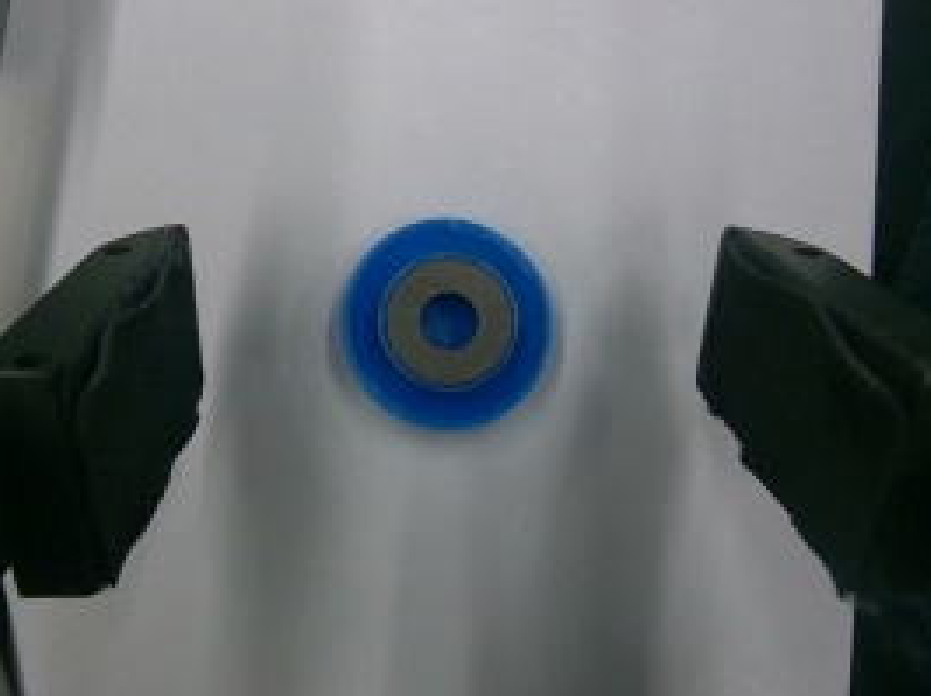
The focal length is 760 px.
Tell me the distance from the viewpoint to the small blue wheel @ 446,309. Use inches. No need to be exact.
The camera sees the small blue wheel @ 446,309 at a depth of 4 inches.
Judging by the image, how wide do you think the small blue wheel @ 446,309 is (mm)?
The breadth of the small blue wheel @ 446,309 is about 29 millimeters.
